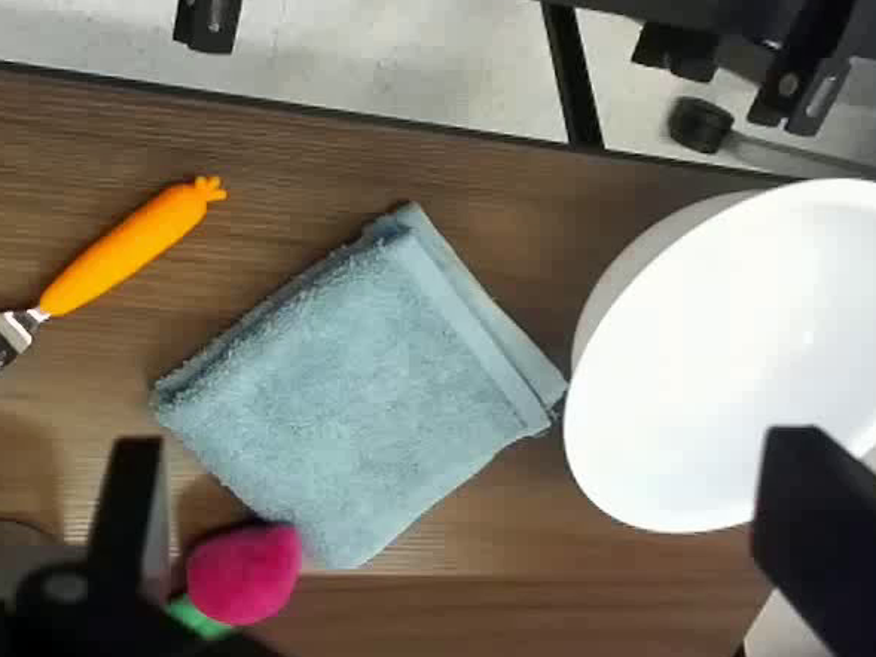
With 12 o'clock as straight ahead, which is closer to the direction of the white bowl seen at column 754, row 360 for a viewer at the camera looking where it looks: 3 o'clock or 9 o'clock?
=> 3 o'clock
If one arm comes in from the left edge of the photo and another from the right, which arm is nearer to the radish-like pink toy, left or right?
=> Left
